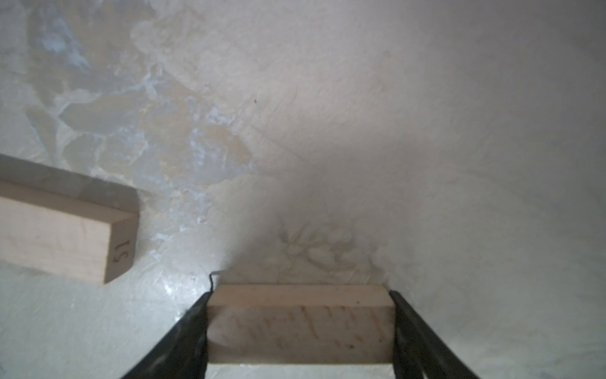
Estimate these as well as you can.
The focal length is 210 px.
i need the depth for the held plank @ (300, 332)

3.3 inches.

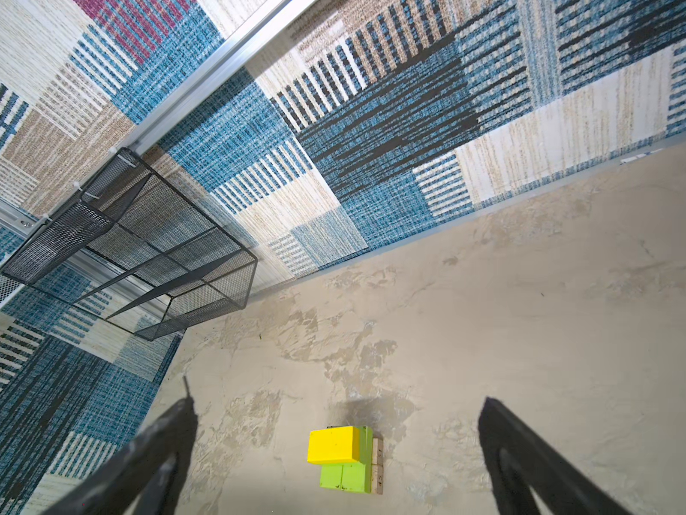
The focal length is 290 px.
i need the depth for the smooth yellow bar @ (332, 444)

12.9 inches.

